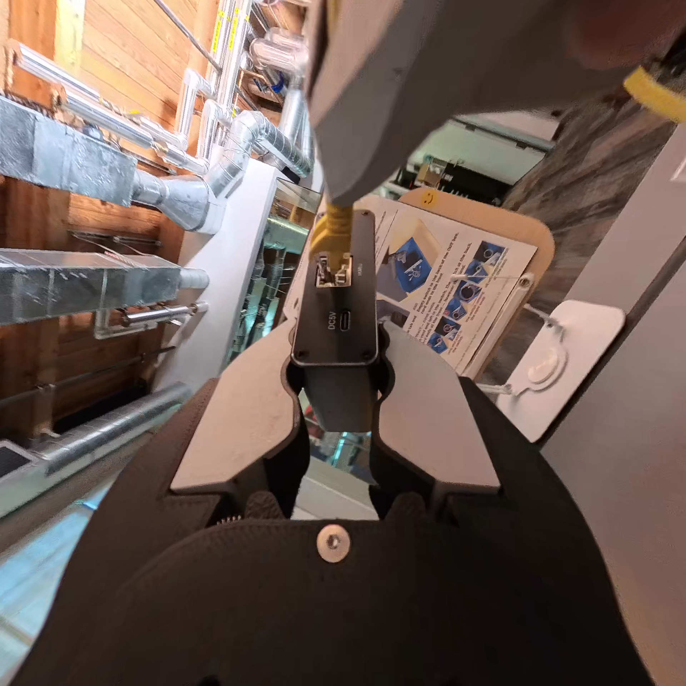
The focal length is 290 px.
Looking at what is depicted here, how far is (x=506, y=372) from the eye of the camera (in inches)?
82.70

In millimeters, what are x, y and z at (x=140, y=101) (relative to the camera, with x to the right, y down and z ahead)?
(-1626, -1942, 2316)

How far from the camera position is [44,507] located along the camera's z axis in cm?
237.6

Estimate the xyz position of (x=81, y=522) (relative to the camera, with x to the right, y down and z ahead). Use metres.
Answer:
(-2.246, 1.541, 2.470)

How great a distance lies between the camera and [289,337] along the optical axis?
11.2cm

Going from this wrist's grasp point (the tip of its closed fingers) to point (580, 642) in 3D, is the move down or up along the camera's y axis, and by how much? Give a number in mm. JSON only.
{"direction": "down", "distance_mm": 51}

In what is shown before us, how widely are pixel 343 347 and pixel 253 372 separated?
0.031 metres

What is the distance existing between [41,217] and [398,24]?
2689 mm

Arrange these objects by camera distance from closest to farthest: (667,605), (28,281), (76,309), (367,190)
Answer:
(367,190) < (667,605) < (28,281) < (76,309)

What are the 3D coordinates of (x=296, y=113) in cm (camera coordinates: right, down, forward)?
(-49.1, -239.8, 300.6)

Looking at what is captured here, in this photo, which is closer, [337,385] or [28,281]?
[337,385]

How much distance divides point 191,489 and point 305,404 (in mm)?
4854

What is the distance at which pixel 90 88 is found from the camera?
1644 mm

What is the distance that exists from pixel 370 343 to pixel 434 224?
399 millimetres

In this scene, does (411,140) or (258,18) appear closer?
(411,140)

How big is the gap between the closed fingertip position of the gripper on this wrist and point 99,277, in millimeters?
2339

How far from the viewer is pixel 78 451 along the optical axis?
2210 mm

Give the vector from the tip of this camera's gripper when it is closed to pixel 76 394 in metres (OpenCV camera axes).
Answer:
(-2.643, 0.521, 2.709)

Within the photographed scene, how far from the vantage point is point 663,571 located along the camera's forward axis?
0.229m

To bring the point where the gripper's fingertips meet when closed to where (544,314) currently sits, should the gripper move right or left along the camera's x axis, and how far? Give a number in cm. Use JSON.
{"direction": "right", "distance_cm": 32.0}

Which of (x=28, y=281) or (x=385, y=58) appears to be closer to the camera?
(x=385, y=58)

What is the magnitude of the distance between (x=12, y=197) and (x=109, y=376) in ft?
6.384

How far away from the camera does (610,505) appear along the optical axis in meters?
0.289

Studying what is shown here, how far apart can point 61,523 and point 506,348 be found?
12.904 feet

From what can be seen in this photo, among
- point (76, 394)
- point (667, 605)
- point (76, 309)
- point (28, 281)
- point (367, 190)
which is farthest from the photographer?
point (76, 394)

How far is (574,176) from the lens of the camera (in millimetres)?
2387

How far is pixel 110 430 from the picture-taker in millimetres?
2465
